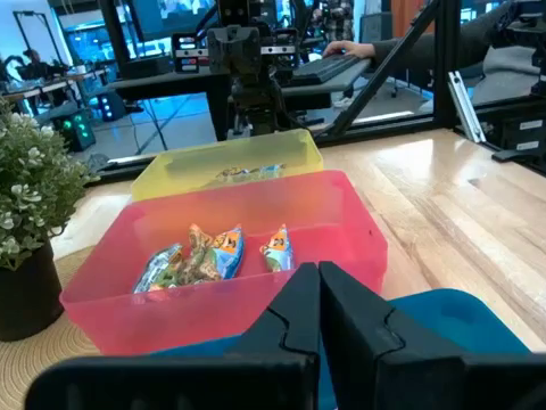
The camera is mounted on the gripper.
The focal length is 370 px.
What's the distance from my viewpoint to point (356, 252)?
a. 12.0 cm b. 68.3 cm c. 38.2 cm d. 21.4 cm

c

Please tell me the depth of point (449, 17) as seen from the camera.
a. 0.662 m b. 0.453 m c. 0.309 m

a

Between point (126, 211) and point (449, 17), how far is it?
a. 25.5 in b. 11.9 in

a

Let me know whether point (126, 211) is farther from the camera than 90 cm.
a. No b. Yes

a

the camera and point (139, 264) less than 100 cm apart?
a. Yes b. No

a

